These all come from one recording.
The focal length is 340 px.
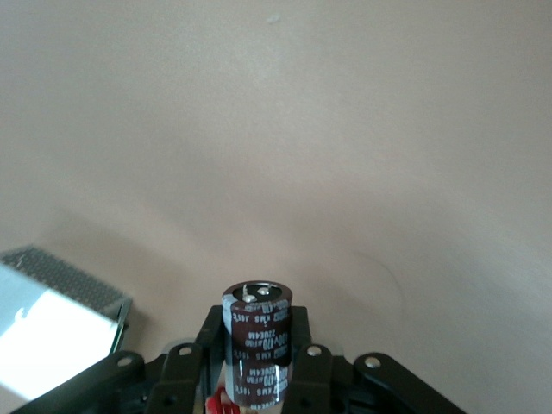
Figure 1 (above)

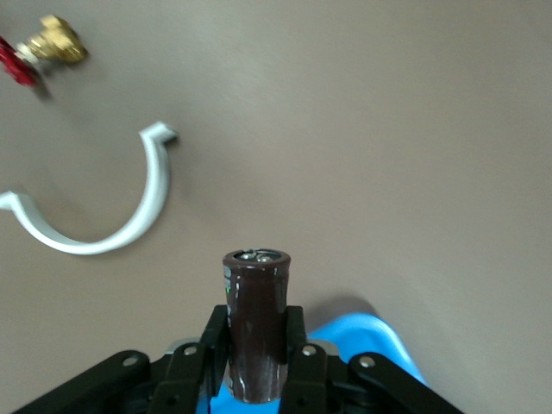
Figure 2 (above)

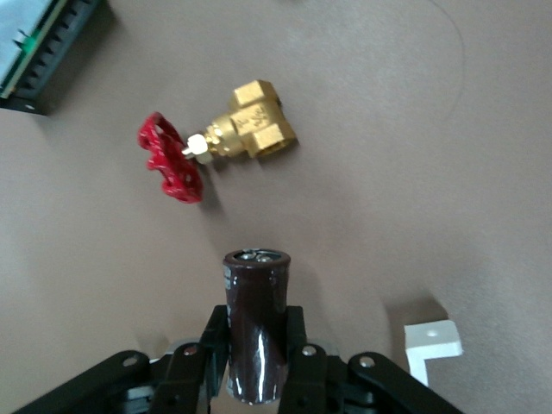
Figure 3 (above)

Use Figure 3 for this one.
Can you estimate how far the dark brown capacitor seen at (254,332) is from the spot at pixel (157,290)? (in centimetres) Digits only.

11.8

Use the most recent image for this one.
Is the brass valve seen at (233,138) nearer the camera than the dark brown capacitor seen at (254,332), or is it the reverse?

dark brown capacitor

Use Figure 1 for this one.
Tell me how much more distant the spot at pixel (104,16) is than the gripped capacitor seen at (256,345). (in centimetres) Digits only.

12.2

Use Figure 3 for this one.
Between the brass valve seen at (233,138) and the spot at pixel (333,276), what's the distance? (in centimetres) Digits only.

9.6

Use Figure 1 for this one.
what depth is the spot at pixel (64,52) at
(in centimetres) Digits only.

26.3

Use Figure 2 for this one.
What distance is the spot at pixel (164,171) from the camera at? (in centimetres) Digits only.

33.7

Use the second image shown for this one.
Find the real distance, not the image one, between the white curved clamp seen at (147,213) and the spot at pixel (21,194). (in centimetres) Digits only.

14.4

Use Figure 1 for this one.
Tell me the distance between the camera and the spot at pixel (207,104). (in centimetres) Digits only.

24.9

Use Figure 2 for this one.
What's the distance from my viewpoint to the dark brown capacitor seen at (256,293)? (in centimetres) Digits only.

13.2

